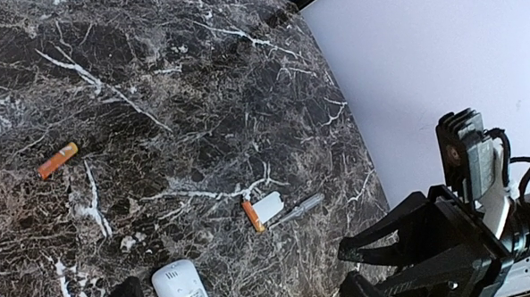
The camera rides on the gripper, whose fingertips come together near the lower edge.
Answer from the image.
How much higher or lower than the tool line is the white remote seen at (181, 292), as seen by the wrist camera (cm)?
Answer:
14 cm down.
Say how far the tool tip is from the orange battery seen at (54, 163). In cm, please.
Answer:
~21 cm.
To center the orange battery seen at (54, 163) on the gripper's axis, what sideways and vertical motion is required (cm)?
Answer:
16 cm left / 3 cm down.
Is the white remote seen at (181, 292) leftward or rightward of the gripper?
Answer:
Left.
